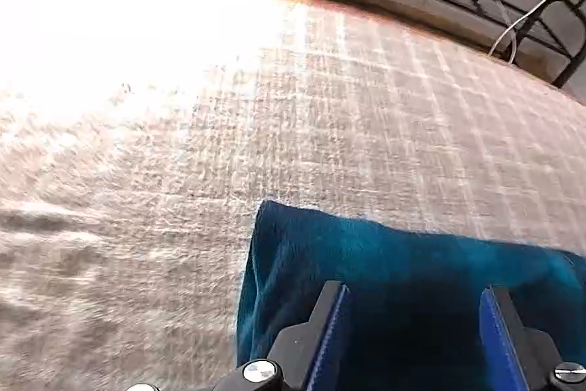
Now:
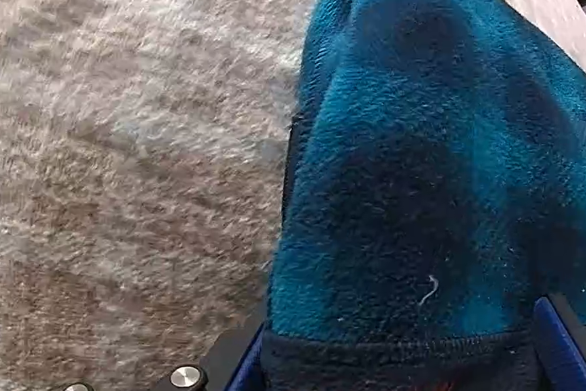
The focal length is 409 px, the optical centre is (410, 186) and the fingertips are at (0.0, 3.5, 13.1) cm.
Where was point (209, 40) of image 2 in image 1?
[182, 330]
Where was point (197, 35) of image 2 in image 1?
[174, 329]
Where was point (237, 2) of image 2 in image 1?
[192, 297]
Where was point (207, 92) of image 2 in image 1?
[189, 364]
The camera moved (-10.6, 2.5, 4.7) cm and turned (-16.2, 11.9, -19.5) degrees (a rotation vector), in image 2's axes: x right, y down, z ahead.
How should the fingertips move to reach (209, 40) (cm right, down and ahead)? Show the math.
In image 1: (182, 330)
Lens distortion: too large to triangulate
Depth ≈ 11.8 cm
Right of the camera ≈ -6.7 cm
Down from the camera ≈ -4.9 cm
From the fingertips = (right, down, depth) - fingertips = (-6.7, -4.9, 11.8) - (0.0, 3.5, 13.1) = (-6.7, -8.4, -1.3) cm
Would the fingertips close on that exact spot? no
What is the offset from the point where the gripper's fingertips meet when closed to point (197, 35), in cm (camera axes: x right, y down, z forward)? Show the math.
In image 1: (174, 329)
Lens distortion: too large to triangulate
Depth ≈ 11.5 cm
Right of the camera ≈ -7.1 cm
Down from the camera ≈ -5.0 cm
From the fingertips = (right, down, depth) - fingertips = (-7.1, -5.0, 11.5) - (0.0, 3.5, 13.1) = (-7.1, -8.5, -1.6) cm
Would the fingertips close on that exact spot? no
